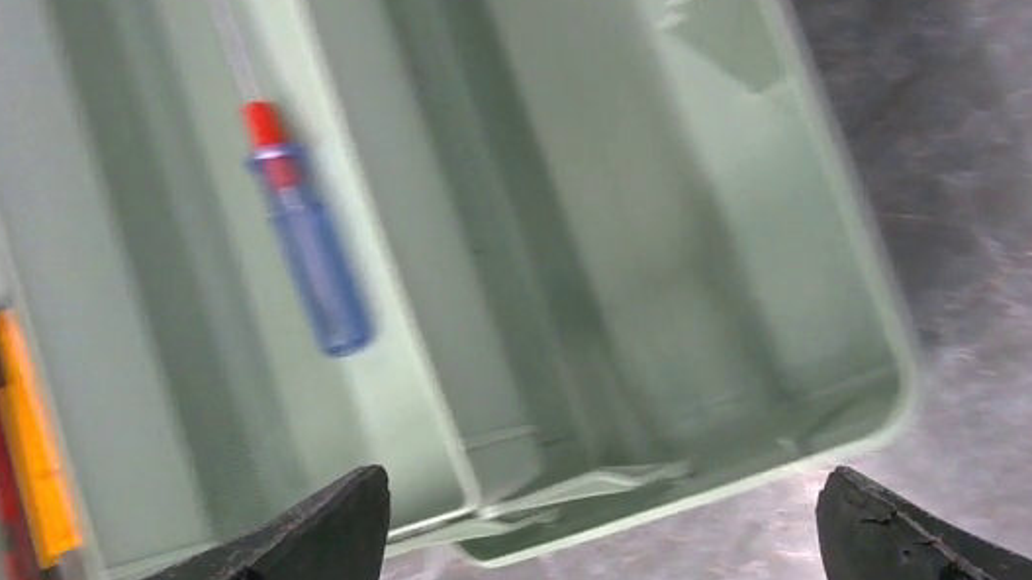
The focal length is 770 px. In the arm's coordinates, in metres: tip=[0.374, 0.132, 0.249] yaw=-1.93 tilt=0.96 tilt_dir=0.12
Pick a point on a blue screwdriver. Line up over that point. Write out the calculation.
Blue screwdriver: pixel (312, 247)
Going straight down, the gripper lands at: (823, 422)
Gap right in the image ≈ -0.206 m
Gap up in the image ≈ 0.071 m
Image right, in the arm's axes = (cos(yaw), sin(yaw)) = (cos(-1.93), sin(-1.93)) = (-0.352, -0.936)
Image up, in the arm's axes = (-sin(yaw), cos(yaw)) = (0.936, -0.352)
Move = gap right × image right + gap up × image up = -0.206 × (-0.352, -0.936) + 0.071 × (0.936, -0.352) = (0.139, 0.168) m
New position = tip + move = (0.374, 0.132) + (0.139, 0.168) = (0.513, 0.300) m
Length of the move = √(0.139² + 0.168²) = 0.218 m
Lined up already (within 0.02 m)? 0.218 ≥ 0.02, so no
